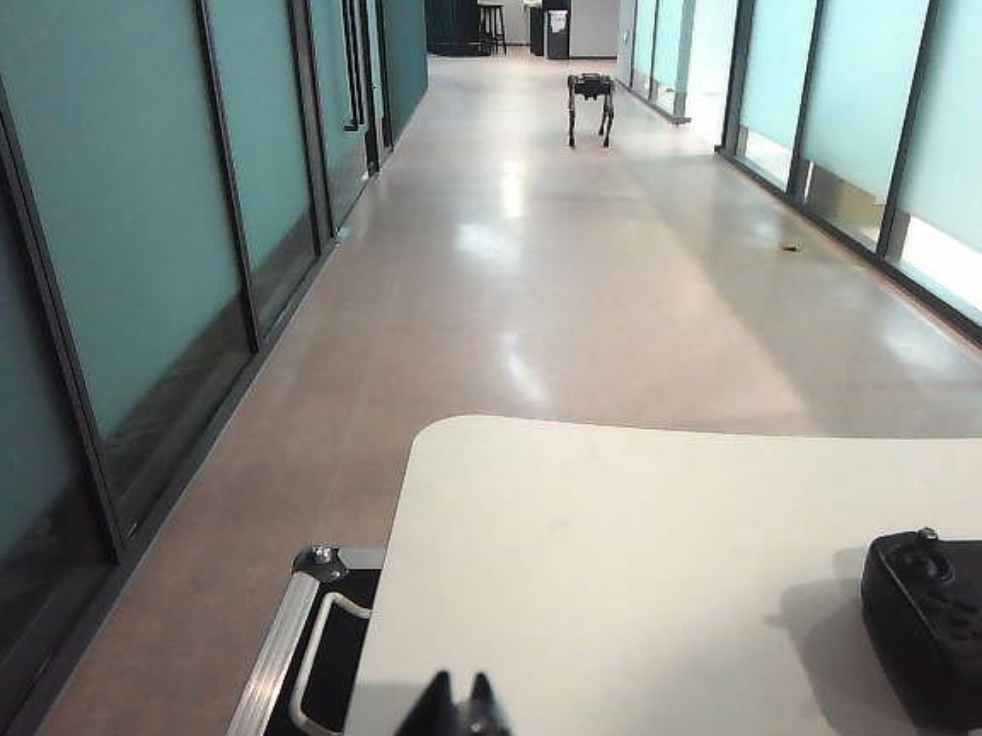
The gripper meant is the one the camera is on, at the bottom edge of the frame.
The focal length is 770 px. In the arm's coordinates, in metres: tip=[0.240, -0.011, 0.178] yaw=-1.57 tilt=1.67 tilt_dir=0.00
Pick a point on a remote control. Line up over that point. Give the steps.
Remote control: pixel (962, 619)
Where the gripper would land: below the picture
Offset right in the picture ≈ 0.203 m
Offset up in the picture ≈ 0.222 m
Picture right, in the arm's axes = (cos(yaw), sin(yaw)) = (cos(-1.57), sin(-1.57)) = (0.001, -1.000)
Picture up, in the arm's axes = (-sin(yaw), cos(yaw)) = (1.000, 0.001)
Move = offset right × picture right + offset up × picture up = 0.203 × (0.001, -1.000) + 0.222 × (1.000, 0.001) = (0.222, -0.203) m
Goal = tip + move = (0.240, -0.011) + (0.222, -0.203) = (0.462, -0.214) m
Distance to move = √(0.222² + (-0.203)²) = 0.301 m
Lined up to begin with (within 0.02 m)? 0.301 ≥ 0.02, so no
